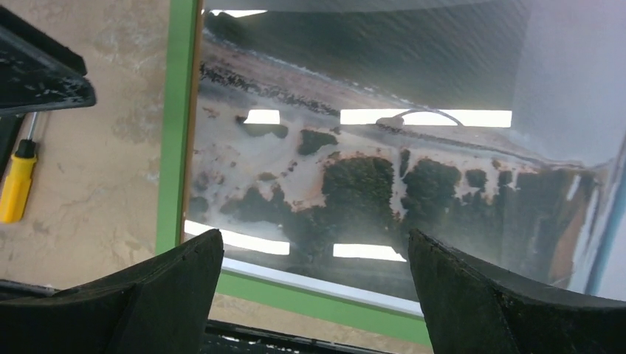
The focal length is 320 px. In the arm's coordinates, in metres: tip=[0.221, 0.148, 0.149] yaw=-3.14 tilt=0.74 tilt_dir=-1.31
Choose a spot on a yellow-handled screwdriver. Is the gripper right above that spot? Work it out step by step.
Yellow-handled screwdriver: pixel (18, 181)
Going straight down, the gripper lands at: (348, 198)
Error right in the picture ≈ -0.343 m
Error up in the picture ≈ 0.008 m
Picture right, in the arm's axes = (cos(yaw), sin(yaw)) = (cos(-3.14), sin(-3.14)) = (-1.000, -0.002)
Picture up, in the arm's axes = (-sin(yaw), cos(yaw)) = (0.002, -1.000)
Move = error right × picture right + error up × picture up = -0.343 × (-1.000, -0.002) + 0.008 × (0.002, -1.000) = (0.343, -0.007) m
Target = tip + move = (0.221, 0.148) + (0.343, -0.007) = (0.564, 0.141) m
Distance to move = √(0.343² + (-0.007)²) = 0.343 m
Lined up (within 0.02 m)? 0.343 ≥ 0.02, so no
